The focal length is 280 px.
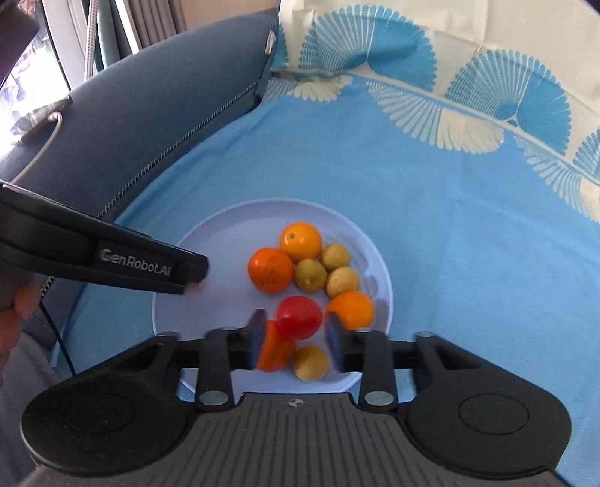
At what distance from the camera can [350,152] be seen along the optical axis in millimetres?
347

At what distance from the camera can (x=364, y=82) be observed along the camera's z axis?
1.410 feet

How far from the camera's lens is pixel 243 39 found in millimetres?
389

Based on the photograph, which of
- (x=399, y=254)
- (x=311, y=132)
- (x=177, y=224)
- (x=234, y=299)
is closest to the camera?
(x=234, y=299)

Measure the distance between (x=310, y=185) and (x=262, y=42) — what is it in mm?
345

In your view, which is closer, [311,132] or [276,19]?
[311,132]

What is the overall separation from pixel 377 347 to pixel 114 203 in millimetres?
327

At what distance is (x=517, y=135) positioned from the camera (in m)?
0.363

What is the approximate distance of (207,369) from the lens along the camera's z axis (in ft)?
0.230

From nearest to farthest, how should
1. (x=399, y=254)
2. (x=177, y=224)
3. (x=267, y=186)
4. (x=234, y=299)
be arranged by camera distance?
(x=234, y=299)
(x=399, y=254)
(x=177, y=224)
(x=267, y=186)

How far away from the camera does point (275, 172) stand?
1.097 ft

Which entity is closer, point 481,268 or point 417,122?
point 481,268

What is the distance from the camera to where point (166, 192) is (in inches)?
12.71

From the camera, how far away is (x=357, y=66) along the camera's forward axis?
0.428 meters

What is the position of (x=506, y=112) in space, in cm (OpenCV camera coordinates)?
(38.0, -25.5, 35.8)

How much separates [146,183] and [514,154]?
55.7 cm

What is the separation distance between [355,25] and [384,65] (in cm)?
9.2

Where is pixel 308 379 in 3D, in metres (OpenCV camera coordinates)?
(0.008, 0.089, 0.184)

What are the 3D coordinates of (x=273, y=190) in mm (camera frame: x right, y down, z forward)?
(-27, -71, 317)

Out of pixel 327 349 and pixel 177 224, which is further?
pixel 177 224

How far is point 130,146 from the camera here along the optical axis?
0.277 metres

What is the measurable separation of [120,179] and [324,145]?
264 millimetres

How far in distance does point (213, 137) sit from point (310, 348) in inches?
12.30
